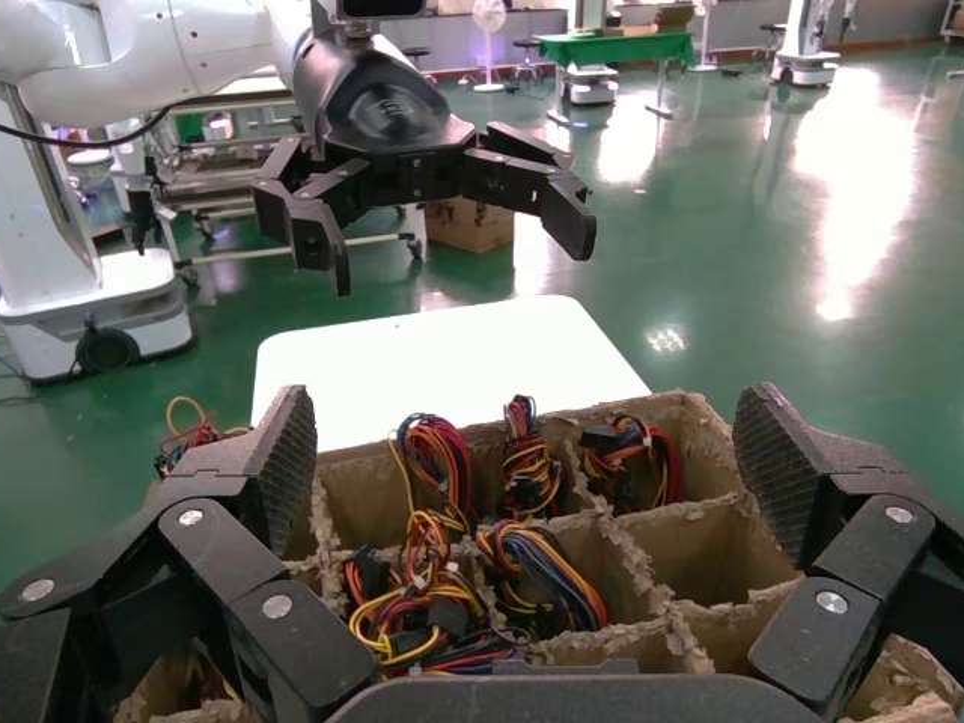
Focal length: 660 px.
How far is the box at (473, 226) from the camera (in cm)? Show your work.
True span ≈ 47.9 cm
Edges: (424, 214), (512, 236)
Span in the image = sqrt((512 - 424)^2 + (236 - 214)^2) = 91 px
Depth = focal length * true span / span in the image = 660 * 47.9 / 91 = 347.4 cm
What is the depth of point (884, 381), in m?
2.306
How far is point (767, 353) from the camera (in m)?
2.489
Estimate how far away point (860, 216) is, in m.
3.590
